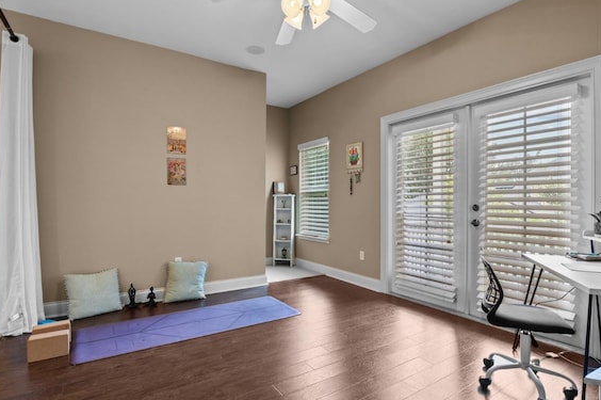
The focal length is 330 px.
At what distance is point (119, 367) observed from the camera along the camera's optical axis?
225cm

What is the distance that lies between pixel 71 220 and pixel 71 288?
68cm

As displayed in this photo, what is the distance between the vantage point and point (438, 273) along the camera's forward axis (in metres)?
3.57

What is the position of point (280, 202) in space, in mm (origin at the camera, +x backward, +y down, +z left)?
(-6036, 38, 366)

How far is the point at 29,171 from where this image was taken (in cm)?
290

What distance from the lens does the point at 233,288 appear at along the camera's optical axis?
4.24m

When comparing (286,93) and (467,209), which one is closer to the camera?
(467,209)

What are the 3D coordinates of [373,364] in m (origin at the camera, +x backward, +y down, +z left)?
(-2.34, 1.18, -0.52)

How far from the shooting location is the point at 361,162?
448 cm

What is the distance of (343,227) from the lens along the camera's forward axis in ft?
15.9

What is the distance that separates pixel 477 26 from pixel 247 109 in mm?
2769

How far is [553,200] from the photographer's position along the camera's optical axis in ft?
8.73

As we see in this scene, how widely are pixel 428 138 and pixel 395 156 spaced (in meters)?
0.51

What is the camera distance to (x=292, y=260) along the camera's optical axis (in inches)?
232

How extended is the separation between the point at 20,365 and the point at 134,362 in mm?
779

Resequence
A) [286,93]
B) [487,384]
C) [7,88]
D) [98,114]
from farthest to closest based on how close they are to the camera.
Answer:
[286,93] → [98,114] → [7,88] → [487,384]

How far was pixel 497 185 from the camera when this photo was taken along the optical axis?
3.04 meters

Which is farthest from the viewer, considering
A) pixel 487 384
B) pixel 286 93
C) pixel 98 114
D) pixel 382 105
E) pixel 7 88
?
pixel 286 93

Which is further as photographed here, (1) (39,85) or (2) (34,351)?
(1) (39,85)

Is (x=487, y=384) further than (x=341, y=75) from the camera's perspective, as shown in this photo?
No

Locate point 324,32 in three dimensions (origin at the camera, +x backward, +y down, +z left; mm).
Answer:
(-3409, -1751, -250)

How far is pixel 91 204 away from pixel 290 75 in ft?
9.74

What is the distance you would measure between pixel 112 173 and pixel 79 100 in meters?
0.80
